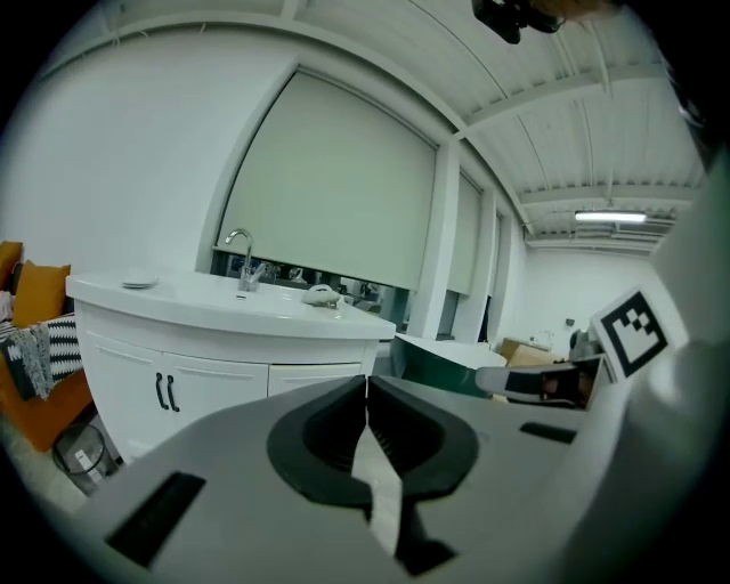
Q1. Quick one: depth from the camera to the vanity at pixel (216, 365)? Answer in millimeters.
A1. 346

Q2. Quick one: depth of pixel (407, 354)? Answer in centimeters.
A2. 86.5

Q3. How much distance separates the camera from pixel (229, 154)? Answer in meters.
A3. 0.614

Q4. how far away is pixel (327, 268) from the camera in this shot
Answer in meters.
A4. 1.156

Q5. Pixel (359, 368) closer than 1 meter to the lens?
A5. Yes.

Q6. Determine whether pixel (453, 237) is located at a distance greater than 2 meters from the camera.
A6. No.

